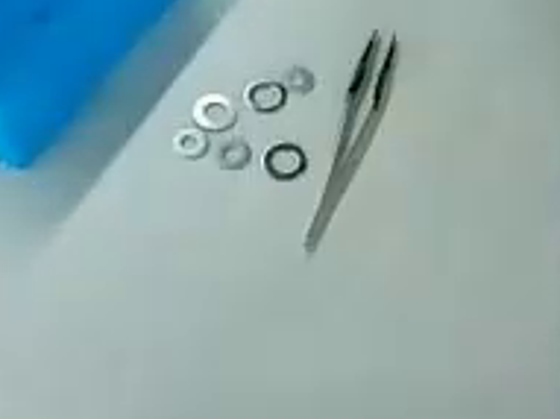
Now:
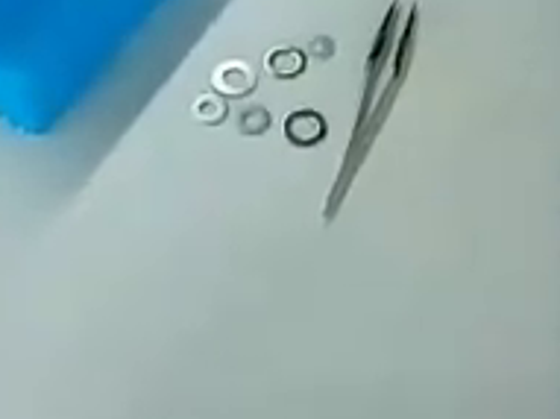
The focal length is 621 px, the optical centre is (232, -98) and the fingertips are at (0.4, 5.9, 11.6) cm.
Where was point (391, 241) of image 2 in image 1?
[374, 268]
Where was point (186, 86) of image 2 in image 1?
[167, 120]
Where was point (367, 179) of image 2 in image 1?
[348, 211]
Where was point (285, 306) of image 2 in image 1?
[268, 332]
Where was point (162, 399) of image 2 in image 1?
out of view
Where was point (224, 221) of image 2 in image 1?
[206, 252]
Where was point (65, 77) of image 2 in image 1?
[48, 112]
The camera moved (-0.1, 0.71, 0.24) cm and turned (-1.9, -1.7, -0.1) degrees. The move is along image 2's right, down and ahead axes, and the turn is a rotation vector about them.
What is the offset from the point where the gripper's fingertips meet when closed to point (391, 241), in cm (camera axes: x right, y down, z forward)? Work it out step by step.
Same point in image 1: (374, 268)
Lens distortion: too large to triangulate
Estimated depth ≈ 19.8 cm
Right of the camera ≈ 5.8 cm
Down from the camera ≈ 12.5 cm
Offset = (right, down, depth) − fingertips = (5.8, 12.5, 19.8) − (0.4, 5.9, 11.6) = (5.4, 6.6, 8.2) cm
Between the fingers? no
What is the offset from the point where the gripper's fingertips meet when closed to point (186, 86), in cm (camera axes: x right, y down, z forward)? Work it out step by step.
Same point in image 1: (167, 120)
Lens distortion: too large to triangulate
Estimated depth ≈ 26.1 cm
Right of the camera ≈ -2.0 cm
Down from the camera ≈ 8.0 cm
Offset = (right, down, depth) − fingertips = (-2.0, 8.0, 26.1) − (0.4, 5.9, 11.6) = (-2.4, 2.1, 14.5) cm
Between the fingers? no
